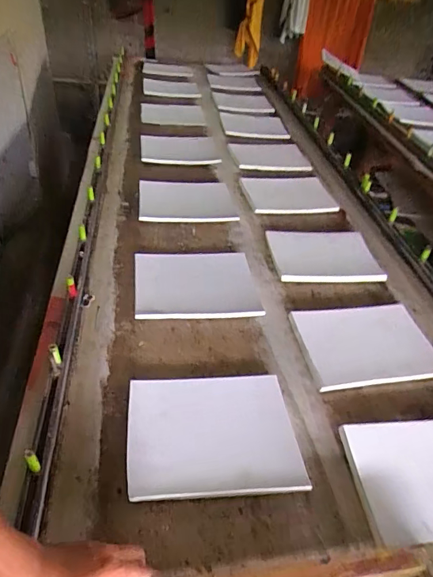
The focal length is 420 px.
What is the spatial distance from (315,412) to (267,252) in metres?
0.433

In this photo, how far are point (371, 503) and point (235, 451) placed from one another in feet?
0.688

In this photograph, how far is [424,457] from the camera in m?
0.656

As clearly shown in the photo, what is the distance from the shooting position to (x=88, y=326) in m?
0.822

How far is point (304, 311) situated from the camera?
0.879 metres

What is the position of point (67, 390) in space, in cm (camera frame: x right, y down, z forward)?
(-25.6, 17.4, 71.1)

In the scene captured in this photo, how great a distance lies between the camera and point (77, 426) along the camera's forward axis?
0.664m

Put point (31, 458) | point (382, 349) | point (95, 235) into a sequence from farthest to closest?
point (95, 235)
point (382, 349)
point (31, 458)

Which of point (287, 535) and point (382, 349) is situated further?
point (382, 349)

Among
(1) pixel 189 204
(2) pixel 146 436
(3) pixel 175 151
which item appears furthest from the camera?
(3) pixel 175 151

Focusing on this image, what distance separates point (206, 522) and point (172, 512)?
50 mm

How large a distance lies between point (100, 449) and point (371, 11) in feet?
8.413

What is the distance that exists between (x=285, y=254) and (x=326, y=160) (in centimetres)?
51.8

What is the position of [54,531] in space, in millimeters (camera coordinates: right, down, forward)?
(-214, 321, 549)

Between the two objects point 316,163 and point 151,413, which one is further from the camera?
point 316,163

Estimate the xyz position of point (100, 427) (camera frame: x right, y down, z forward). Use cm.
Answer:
(-18.6, 22.3, 66.6)

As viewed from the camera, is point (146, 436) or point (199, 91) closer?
point (146, 436)

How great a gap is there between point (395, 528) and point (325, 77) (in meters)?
2.250

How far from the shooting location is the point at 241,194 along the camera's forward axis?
1.244 meters

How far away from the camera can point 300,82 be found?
2610 millimetres

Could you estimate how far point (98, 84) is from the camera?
2.383 m

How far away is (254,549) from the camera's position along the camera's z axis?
1.830 feet

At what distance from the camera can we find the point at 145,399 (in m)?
0.695
